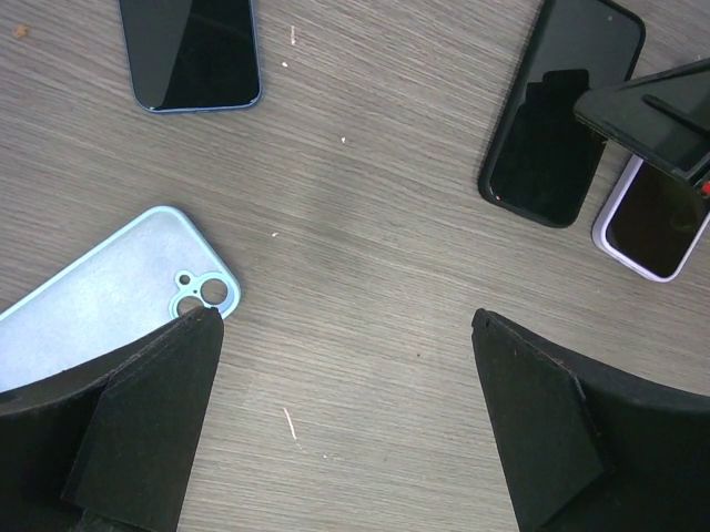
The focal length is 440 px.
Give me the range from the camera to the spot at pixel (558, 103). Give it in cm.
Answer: 28.6 cm
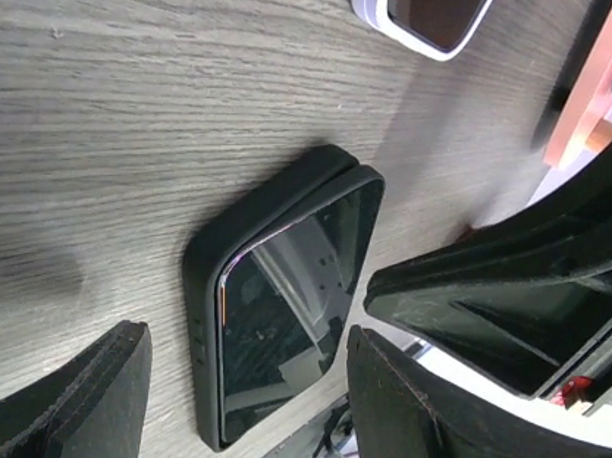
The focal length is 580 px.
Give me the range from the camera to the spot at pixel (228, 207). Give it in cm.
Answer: 17.4 cm
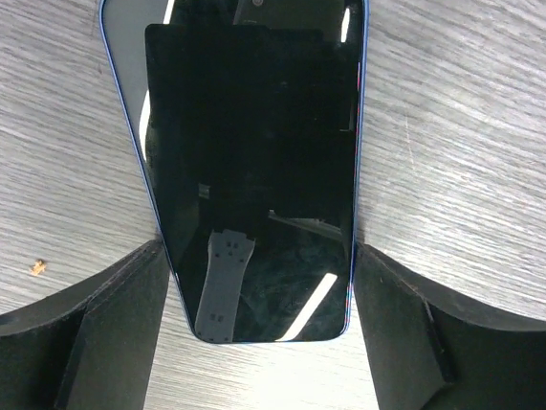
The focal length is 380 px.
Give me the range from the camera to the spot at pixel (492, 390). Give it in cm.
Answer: 6.1 cm
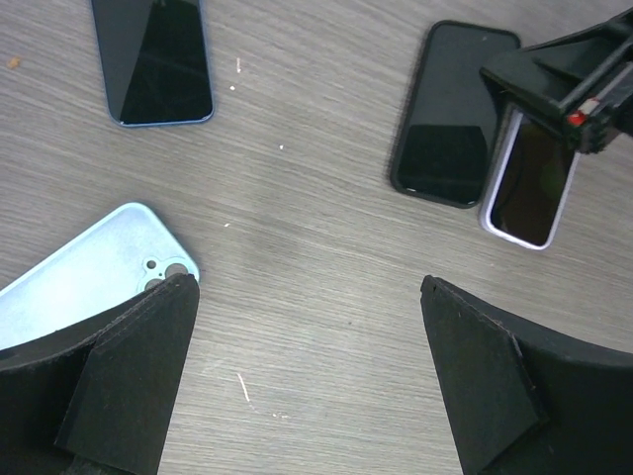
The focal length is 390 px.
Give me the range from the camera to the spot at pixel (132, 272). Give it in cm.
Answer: 27.0 cm
